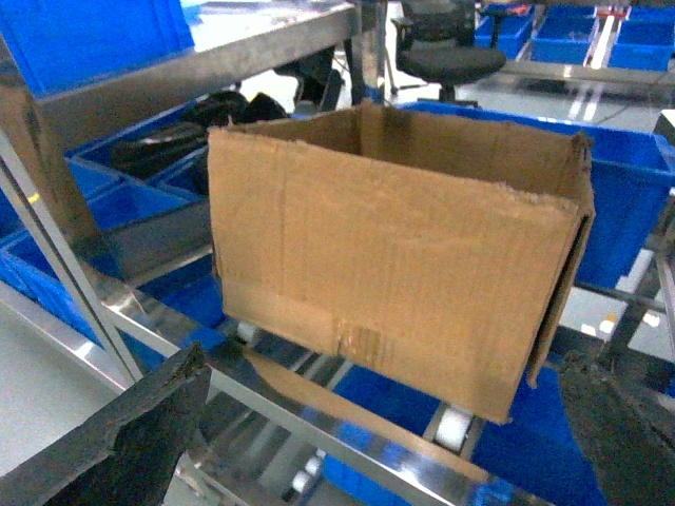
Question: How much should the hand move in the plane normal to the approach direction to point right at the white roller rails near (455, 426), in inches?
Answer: Right: 3.3 inches; down: 9.1 inches.

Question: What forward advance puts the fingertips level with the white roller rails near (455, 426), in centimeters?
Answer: 16.5 centimeters.

